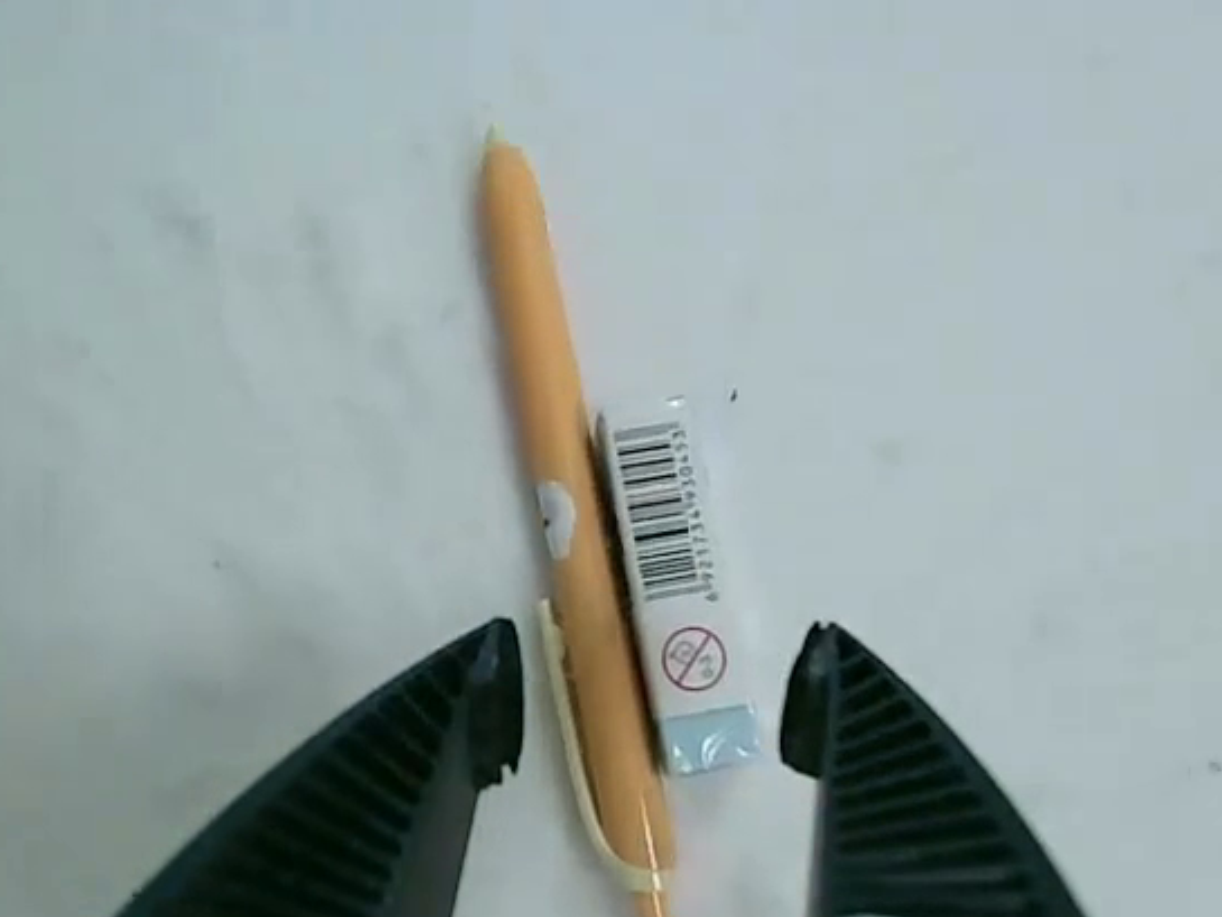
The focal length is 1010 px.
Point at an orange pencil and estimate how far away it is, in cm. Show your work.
Position in the image: (613, 718)
Opposite edges: (550, 551), (607, 539)
Size in the image = sqrt((607 - 550)**2 + (551 - 539)**2) = 58 px
Real size ~ 1.0 cm
Depth = focal length * real size / size in the image = 1010 * 1.0 / 58 = 17.4 cm
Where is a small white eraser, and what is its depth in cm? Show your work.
Position in the image: (702, 705)
Opposite edges: (639, 409), (714, 767)
Size in the image = sqrt((714 - 639)**2 + (767 - 409)**2) = 366 px
Real size ~ 6.2 cm
Depth = focal length * real size / size in the image = 1010 * 6.2 / 366 = 17.1 cm
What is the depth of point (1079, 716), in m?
0.180
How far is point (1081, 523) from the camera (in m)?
0.188
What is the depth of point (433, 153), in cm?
20.6
